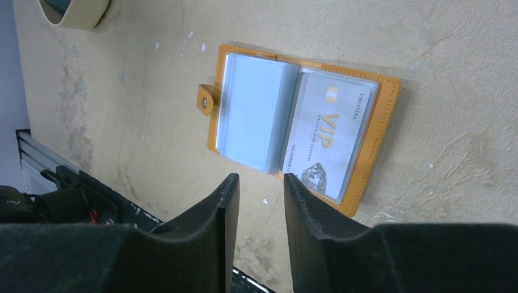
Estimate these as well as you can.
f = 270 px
Distance from the oval tan dish near 81,16 to the card holder near 299,111? Measure in centimetres.
Answer:
30.0cm
What's the grasp width for the card holder near 299,111? Measure in centimetres.
Answer:
9.8cm
If you measured from the camera, would the oval tan dish or the card holder near 299,111 be closer?
Answer:
The card holder
